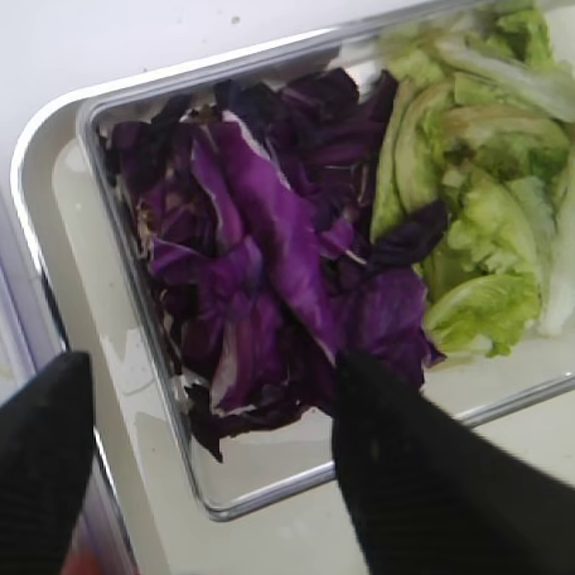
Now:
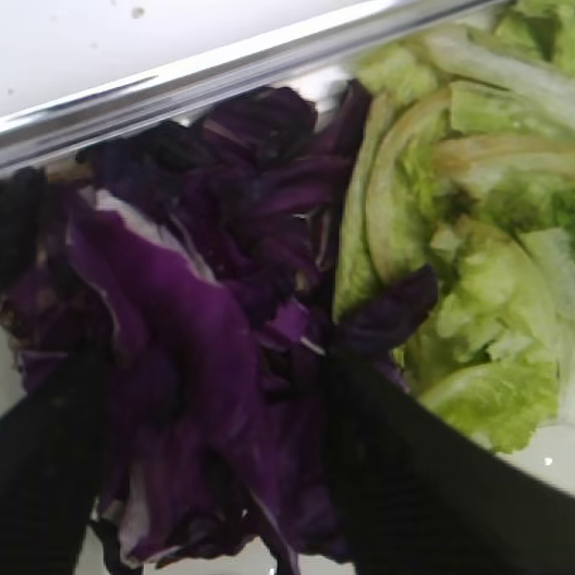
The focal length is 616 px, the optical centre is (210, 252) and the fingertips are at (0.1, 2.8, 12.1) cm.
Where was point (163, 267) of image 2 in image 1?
[259, 170]
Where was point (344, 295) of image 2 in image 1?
[379, 221]
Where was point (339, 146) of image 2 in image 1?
[375, 116]
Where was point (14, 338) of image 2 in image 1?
[147, 230]
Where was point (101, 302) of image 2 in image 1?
[210, 203]
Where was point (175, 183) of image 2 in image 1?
[268, 119]
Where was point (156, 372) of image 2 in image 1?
[247, 256]
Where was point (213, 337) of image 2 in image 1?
[289, 227]
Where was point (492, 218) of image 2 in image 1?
[485, 170]
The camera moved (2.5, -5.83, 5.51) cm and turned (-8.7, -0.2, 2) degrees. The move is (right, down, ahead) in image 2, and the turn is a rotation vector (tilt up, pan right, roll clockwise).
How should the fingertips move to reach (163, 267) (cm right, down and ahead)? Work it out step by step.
In image 1: (259, 170)
Lens distortion: small
With the camera's turn undone = (259, 170) rotated by (8.7, 0.2, -2) degrees = (258, 70)
Disparity in y = 70 - 267 = -197 px
Pixels from centre = 70 - 252 = -182 px
Depth = (focal length * move down - pixels from centre * move ahead) / disparity = (616 * (-5.83) - (-182) * 5.51) / (-197) = (-3591.28 - (-1002.82)) / (-197) = -2588.46 / (-197) = 13.1 cm
Right of the camera = (x - centre x) * depth / focal length = (163 - 210) * 13.1 / 616 = -1.0 cm
Down from the camera = (y - centre y) * depth / focal length = (267 - 252) * 13.1 / 616 = 0.3 cm
From the fingertips = (right, down, depth) - fingertips = (-1.0, 0.3, 13.1) - (0.1, 2.8, 12.1) = (-1.1, -2.5, 1.0) cm
Between the fingers? no
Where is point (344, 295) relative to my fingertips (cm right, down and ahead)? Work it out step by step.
In image 1: (379, 221)
Lens distortion: small
With the camera's turn undone = (379, 221) rotated by (8.7, 0.2, -2) degrees = (382, 120)
Disparity in y = 120 - 295 = -175 px
Pixels from centre = 120 - 252 = -132 px
Depth = (focal length * move down - pixels from centre * move ahead) / disparity = (616 * (-5.83) - (-132) * 5.51) / (-175) = (-3591.28 - (-727.32)) / (-175) = -2863.96 / (-175) = 16.4 cm
Right of the camera = (x - centre x) * depth / focal length = (344 - 210) * 16.4 / 616 = 3.6 cm
Down from the camera = (y - centre y) * depth / focal length = (295 - 252) * 16.4 / 616 = 1.1 cm
From the fingertips = (right, down, depth) - fingertips = (3.6, 1.1, 16.4) - (0.1, 2.8, 12.1) = (3.5, -1.7, 4.3) cm
Between the fingers? no
